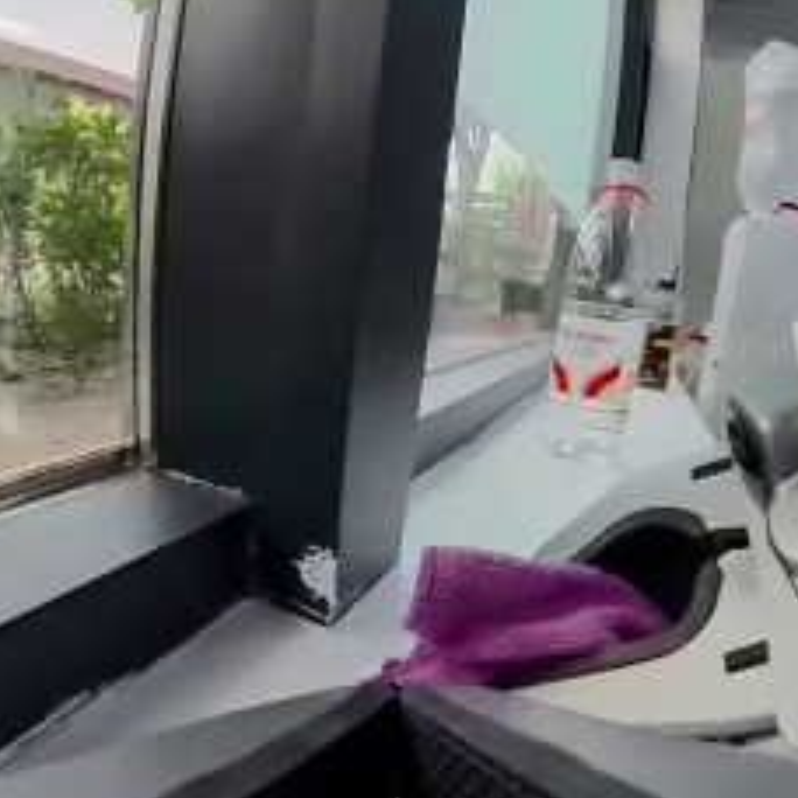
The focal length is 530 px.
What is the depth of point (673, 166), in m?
2.19
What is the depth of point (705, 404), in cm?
133.5
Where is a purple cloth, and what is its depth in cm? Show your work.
Pixel: (495, 617)
Edges: (525, 561), (525, 677)
Size in pixels = 677 - 561 = 116 px
Physical size: about 3.5 cm
Depth = focal length * physical size / size in pixels = 530 * 3.5 / 116 = 16.0 cm
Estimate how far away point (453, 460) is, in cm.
48.6
